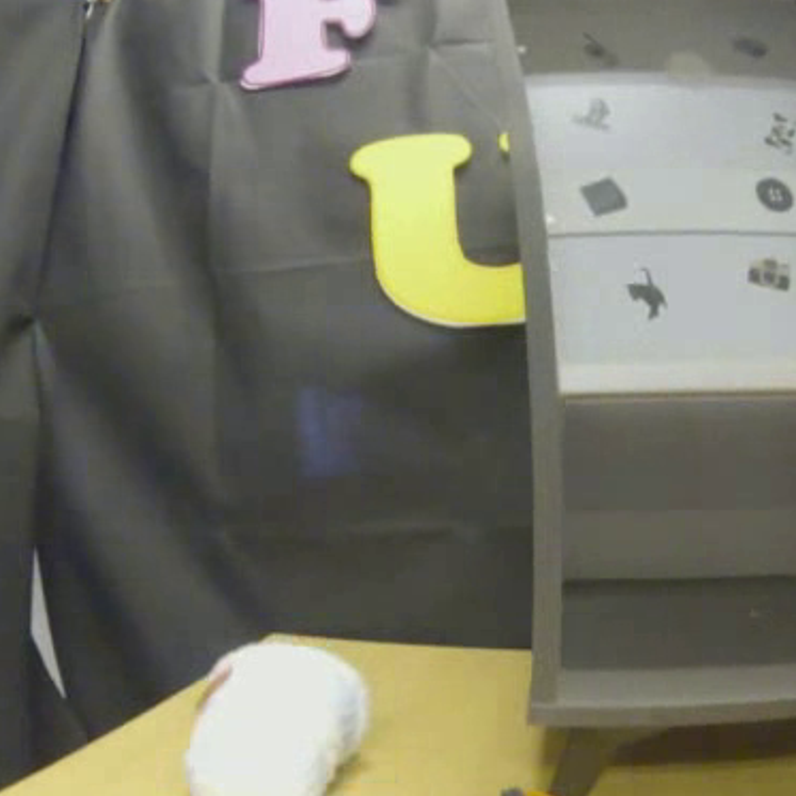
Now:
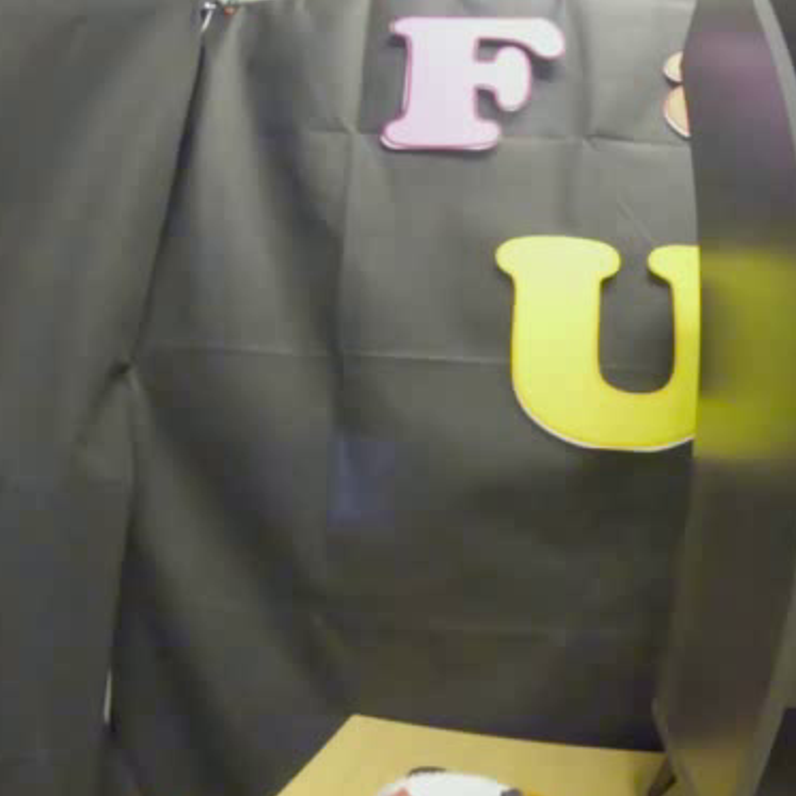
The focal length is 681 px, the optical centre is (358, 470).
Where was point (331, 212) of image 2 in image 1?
[199, 153]
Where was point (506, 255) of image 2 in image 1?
[360, 161]
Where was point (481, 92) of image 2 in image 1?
[329, 26]
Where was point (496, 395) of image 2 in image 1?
[364, 290]
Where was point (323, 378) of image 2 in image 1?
[201, 303]
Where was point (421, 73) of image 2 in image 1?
[272, 20]
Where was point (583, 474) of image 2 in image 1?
[463, 356]
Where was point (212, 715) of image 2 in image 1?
[136, 643]
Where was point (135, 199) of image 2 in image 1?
[25, 172]
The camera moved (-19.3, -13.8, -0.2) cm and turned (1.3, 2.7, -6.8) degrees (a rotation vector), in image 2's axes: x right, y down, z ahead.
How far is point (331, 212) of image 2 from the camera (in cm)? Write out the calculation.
Match in image 1: (199, 153)
Lens distortion: too large to triangulate
Estimated depth ≈ 98.9 cm
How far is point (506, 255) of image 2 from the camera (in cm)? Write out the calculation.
Match in image 1: (360, 161)
Lens distortion: too large to triangulate
Estimated depth ≈ 90.9 cm
